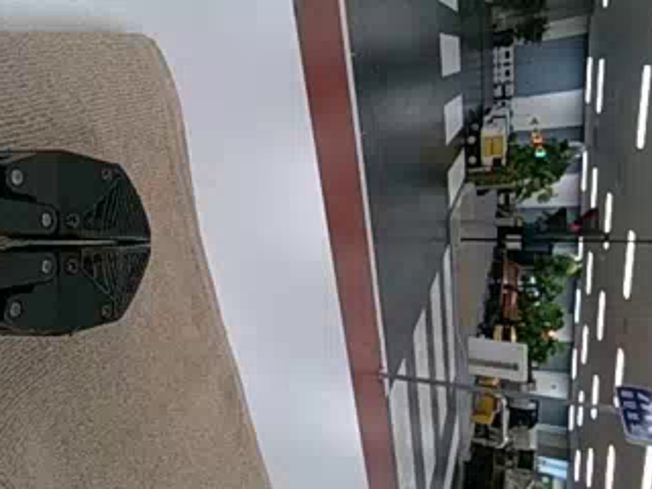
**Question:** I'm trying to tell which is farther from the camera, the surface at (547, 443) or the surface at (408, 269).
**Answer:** surface at (547, 443)

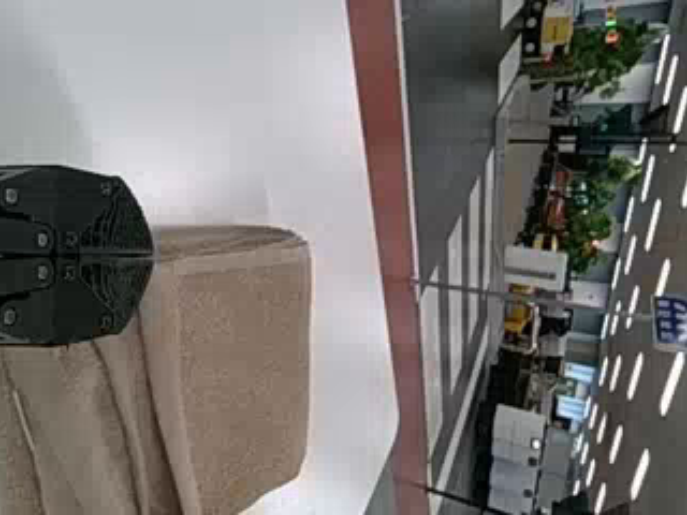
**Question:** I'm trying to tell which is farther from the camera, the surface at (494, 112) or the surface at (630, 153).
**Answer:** surface at (630, 153)

